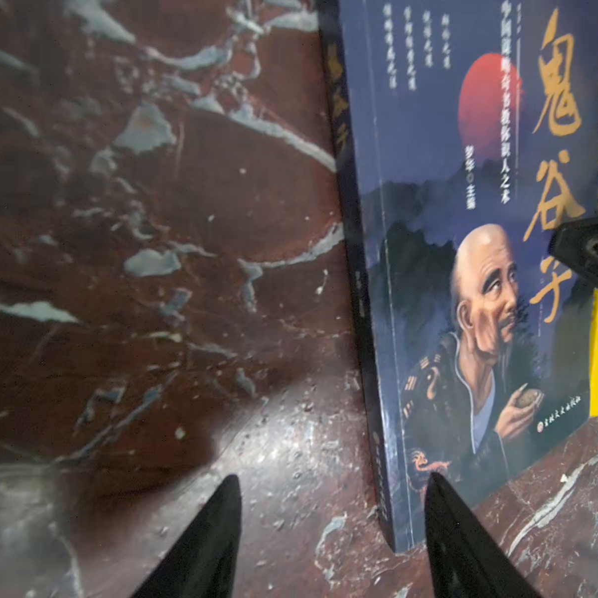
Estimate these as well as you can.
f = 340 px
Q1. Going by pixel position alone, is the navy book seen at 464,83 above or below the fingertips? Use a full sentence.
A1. In the picture, the navy book seen at 464,83 is above the fingertips.

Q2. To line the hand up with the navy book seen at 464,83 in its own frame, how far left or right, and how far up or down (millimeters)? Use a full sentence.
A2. The sideways and vertical offset from the gripper's axis to the navy book seen at 464,83 is 47 mm right and 98 mm up.

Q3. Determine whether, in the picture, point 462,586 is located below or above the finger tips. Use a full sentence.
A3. In the picture, point 462,586 is below the finger tips.

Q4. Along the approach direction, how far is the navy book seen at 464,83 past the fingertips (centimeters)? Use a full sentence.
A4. Counting only the direction the gripper points, the navy book seen at 464,83 is ahead of the jaw tips by 7.6 cm.

